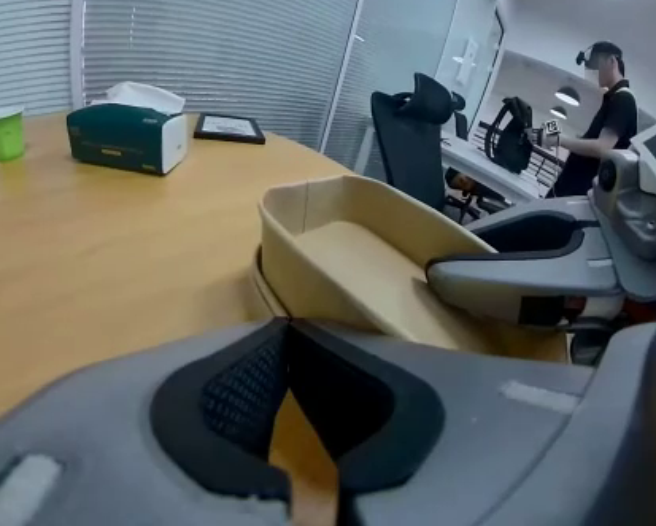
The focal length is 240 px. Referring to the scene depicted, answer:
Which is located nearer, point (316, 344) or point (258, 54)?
point (316, 344)

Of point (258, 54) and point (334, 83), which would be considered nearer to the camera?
point (258, 54)

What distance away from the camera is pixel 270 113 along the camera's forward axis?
86.2 centimetres

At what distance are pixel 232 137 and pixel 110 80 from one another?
514 millimetres

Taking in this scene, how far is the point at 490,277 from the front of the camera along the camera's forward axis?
0.386ft

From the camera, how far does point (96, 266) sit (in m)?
0.142

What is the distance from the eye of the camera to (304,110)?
3.168ft

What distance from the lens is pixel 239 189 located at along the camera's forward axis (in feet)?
0.961

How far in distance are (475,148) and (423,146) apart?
82.0 centimetres

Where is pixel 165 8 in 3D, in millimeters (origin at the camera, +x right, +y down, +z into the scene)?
(-449, -721, 341)

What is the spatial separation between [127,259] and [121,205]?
88mm

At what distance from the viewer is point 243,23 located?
0.521 m

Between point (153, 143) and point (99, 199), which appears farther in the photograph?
point (153, 143)

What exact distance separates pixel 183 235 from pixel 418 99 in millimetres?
859

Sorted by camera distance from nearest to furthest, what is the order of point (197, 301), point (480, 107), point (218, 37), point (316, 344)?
1. point (316, 344)
2. point (197, 301)
3. point (218, 37)
4. point (480, 107)

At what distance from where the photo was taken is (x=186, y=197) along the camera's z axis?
0.244 meters

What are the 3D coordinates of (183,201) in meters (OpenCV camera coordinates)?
(-0.166, -0.066, 0.238)

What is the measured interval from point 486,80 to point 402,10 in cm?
209.5

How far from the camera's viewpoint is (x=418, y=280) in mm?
166

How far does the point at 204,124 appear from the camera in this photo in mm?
434

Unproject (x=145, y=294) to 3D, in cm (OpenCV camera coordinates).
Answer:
(-13.1, 3.0, 14.8)

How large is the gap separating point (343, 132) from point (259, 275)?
1.331m

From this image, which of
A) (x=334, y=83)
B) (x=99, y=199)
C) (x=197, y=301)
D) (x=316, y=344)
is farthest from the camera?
(x=334, y=83)
